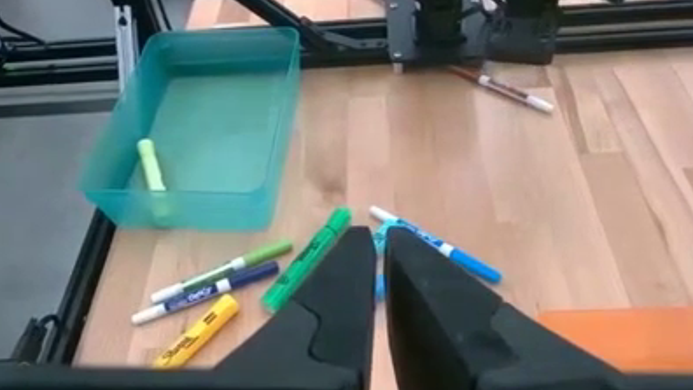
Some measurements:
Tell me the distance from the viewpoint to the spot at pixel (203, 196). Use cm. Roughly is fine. 52
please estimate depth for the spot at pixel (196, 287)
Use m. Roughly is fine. 0.51
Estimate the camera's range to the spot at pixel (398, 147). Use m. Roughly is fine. 0.61
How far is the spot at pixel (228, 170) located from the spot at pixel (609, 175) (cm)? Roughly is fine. 39
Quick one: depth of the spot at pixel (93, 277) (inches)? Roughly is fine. 21
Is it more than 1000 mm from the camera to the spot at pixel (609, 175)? No
